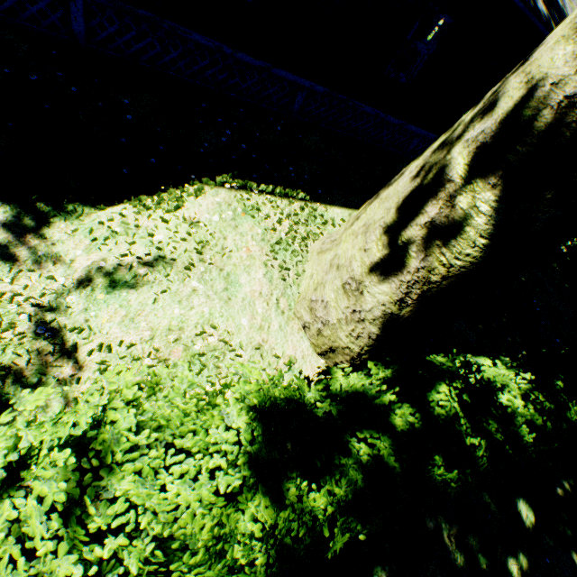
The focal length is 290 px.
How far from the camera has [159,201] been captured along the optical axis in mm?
4129

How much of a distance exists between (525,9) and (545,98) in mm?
6804

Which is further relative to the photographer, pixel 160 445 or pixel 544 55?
pixel 544 55

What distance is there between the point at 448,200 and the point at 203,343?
123 inches

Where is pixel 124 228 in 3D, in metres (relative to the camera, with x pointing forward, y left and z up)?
(3.93, 2.23, 0.82)

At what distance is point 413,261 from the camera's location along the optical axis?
331 cm

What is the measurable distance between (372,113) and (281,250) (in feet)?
22.3

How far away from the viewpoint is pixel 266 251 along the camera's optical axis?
462 cm

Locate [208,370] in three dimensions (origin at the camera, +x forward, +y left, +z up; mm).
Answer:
(3260, 902, -932)

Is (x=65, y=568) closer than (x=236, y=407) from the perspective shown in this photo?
Yes

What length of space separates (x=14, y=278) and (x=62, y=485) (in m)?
3.05

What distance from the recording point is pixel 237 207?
4.85 metres

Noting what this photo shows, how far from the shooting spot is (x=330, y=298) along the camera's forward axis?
390 centimetres

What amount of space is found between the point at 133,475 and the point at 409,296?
119 inches

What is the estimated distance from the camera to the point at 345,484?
6.70ft

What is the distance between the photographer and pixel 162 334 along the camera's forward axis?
3.29 m

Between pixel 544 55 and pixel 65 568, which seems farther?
pixel 544 55

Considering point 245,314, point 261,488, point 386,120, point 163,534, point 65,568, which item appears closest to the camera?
point 65,568

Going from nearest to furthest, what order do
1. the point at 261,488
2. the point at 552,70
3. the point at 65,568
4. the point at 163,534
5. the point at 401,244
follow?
the point at 65,568 < the point at 163,534 < the point at 261,488 < the point at 552,70 < the point at 401,244

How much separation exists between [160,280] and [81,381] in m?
1.34

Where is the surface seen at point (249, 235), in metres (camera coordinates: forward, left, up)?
(4.64, 0.63, 0.85)

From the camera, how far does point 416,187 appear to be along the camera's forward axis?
338cm

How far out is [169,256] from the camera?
381 cm
